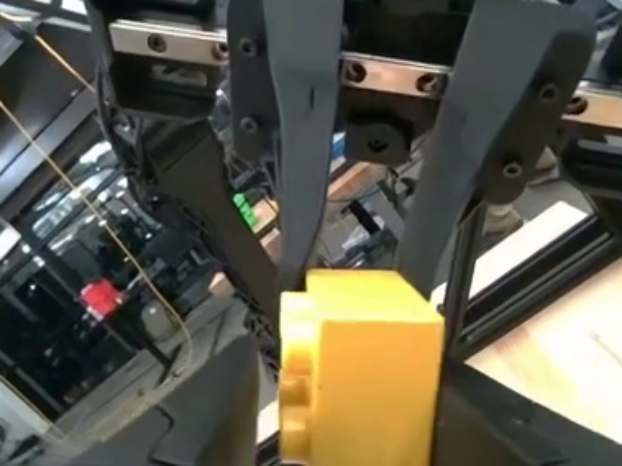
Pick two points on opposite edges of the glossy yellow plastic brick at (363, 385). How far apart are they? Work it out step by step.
True size ≈ 2.4 cm
Endpoints: (281, 384), (437, 387)
Size in pixels = √((437 − 281)² + (387 − 384)²) = 156 px
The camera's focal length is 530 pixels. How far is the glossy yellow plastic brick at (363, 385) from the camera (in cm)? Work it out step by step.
Depth = focal length × true size / size in pixels = 530 × 2.4 / 156 = 8.2 cm
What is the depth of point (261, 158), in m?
0.17
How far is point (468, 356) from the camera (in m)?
0.58
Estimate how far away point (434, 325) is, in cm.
8.1
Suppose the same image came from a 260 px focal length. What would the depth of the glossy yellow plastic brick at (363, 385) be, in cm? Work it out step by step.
Depth = focal length × true size / size in pixels = 260 × 2.4 / 156 = 4.0 cm
